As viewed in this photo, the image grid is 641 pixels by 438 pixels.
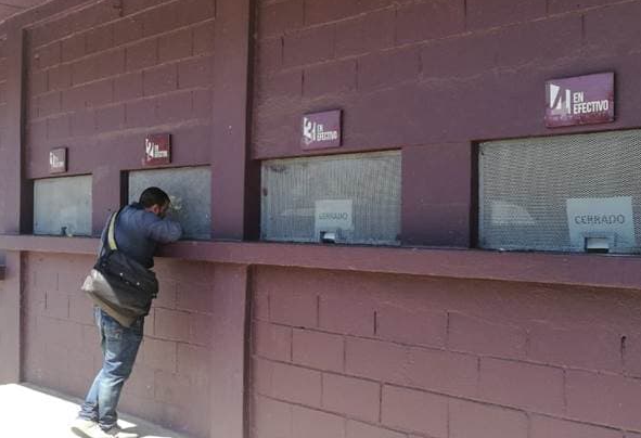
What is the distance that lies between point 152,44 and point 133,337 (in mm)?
2238

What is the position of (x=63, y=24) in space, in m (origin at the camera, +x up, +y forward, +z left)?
(1.78, 6.30, 2.35)

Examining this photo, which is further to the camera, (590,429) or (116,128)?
(116,128)

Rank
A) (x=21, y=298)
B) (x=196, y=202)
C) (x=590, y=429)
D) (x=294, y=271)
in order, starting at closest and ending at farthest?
1. (x=590, y=429)
2. (x=294, y=271)
3. (x=196, y=202)
4. (x=21, y=298)

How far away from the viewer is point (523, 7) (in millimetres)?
3337

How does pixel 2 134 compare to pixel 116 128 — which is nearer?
pixel 116 128

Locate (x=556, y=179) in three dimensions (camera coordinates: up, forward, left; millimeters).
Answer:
(184, 3311, -1098)

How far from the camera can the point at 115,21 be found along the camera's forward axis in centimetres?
573

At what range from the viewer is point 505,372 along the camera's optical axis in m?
3.30

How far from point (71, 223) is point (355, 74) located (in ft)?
11.4

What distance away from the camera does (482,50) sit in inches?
137

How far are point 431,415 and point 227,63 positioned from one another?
8.45 ft

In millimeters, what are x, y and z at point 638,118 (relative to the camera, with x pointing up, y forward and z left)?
(419, 2990, -1326)

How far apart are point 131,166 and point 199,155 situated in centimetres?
86

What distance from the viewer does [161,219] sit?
15.2 feet

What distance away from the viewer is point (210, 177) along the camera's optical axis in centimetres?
488

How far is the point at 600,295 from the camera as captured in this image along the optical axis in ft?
9.95

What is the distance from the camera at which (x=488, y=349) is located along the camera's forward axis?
336 centimetres

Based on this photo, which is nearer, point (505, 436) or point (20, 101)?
point (505, 436)

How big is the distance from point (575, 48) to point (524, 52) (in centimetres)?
24

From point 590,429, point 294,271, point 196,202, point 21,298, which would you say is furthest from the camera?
point 21,298

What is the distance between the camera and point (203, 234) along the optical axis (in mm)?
4991

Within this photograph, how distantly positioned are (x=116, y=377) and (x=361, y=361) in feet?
6.02
